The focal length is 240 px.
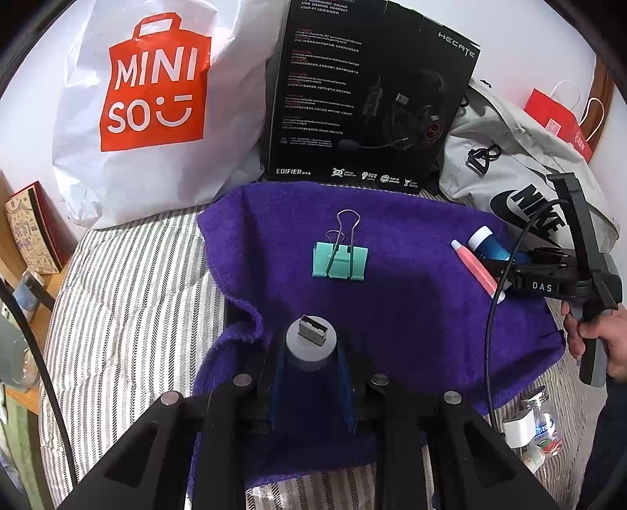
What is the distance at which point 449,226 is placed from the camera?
24.6cm

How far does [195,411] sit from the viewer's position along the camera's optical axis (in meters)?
0.064

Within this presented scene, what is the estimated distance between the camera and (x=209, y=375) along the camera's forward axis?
100mm

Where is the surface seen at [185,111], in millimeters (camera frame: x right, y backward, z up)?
(-84, -119, 108)

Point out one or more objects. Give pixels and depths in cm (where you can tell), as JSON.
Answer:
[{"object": "purple towel", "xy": [412, 326], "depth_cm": 17.5}, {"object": "grey bag", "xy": [521, 177]}, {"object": "black box", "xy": [368, 94], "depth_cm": 18.7}, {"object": "blue-and-white can", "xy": [484, 244], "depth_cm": 22.1}, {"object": "white bag", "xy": [153, 110], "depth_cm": 10.8}, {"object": "pink tube", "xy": [473, 271], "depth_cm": 21.9}]

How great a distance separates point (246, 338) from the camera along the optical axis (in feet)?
0.384

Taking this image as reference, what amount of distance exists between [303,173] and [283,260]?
0.407ft

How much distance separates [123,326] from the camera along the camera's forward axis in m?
0.142

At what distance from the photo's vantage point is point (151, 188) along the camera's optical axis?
164mm

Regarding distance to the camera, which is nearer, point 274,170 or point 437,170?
point 274,170

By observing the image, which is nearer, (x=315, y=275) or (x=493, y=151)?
(x=315, y=275)

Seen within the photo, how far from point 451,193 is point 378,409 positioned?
0.328 metres

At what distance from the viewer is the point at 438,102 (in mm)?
191

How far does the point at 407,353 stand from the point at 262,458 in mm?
123

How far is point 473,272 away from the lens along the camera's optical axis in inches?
8.59

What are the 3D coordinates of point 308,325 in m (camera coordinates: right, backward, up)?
(0.000, -0.097, -0.022)

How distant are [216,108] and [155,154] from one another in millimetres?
57

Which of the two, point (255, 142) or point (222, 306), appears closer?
point (222, 306)
